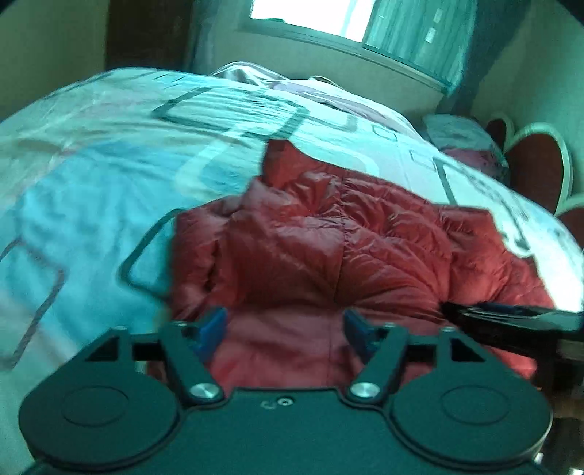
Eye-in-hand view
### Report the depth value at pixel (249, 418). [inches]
2.0

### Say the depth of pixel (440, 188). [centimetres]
40.8

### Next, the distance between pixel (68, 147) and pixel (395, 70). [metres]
1.752

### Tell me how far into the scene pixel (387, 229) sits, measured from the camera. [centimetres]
25.6

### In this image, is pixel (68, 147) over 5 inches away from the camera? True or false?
True.

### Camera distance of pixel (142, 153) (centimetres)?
28.4

